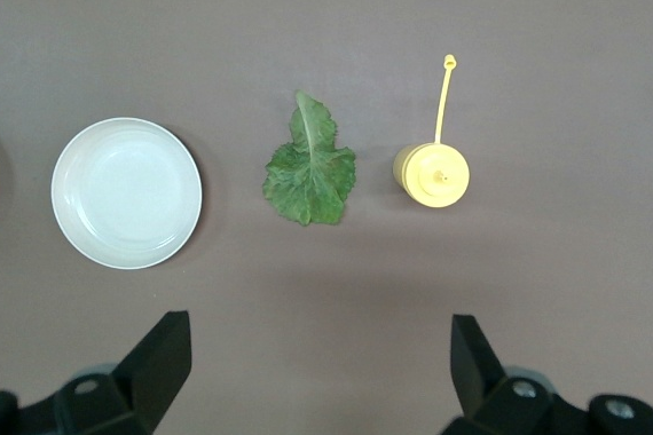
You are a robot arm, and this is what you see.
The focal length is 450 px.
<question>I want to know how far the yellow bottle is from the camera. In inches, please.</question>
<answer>16.5 inches.</answer>
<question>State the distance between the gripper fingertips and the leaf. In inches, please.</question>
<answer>16.5 inches.</answer>
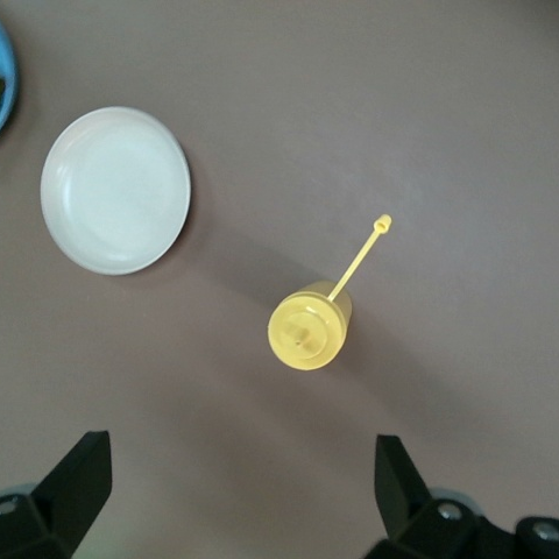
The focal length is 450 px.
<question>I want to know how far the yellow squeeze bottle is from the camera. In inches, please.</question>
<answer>14.1 inches.</answer>
